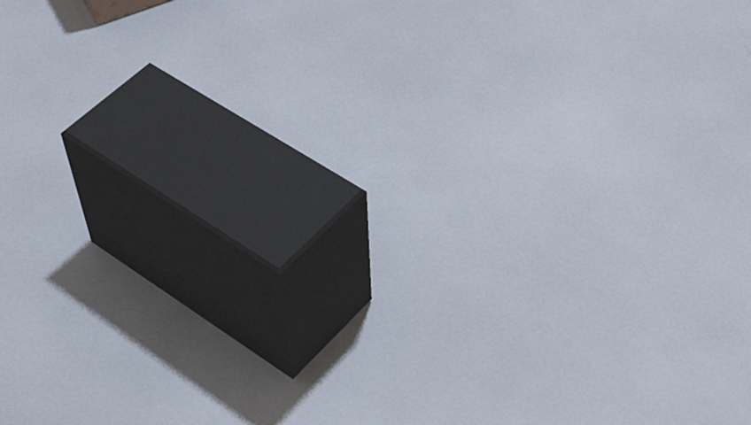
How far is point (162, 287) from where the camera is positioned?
336 millimetres

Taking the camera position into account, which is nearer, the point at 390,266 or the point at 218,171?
the point at 218,171

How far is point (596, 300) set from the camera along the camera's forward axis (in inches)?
13.12

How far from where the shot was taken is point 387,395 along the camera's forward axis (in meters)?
0.318

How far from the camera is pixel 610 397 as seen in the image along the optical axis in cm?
31.6

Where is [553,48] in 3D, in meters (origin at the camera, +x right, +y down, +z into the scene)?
(0.048, -0.044, 0.387)

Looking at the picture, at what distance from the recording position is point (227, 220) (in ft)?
0.983

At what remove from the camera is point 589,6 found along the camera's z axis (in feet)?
1.304

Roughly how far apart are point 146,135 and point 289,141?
59 millimetres

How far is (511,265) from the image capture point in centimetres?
34.1

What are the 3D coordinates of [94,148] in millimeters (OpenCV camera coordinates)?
(-61, -14, 314)

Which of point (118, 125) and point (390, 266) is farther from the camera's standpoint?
point (390, 266)

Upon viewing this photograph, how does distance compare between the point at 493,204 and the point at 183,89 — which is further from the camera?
the point at 493,204

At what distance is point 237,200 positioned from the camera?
0.303 meters
